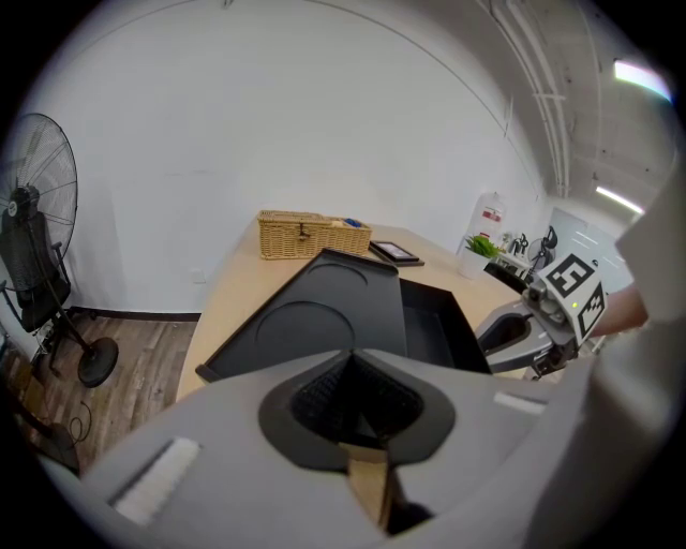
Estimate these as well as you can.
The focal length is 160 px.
is the point at x=408, y=132 further away than 30 cm from cam
Answer yes or no.
yes

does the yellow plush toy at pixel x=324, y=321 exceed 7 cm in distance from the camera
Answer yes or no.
I can't answer that: there isn't a yellow plush toy in the photo.

Point to any box lid, then give the depth in centimetres.
x=321, y=306, 16.2 cm

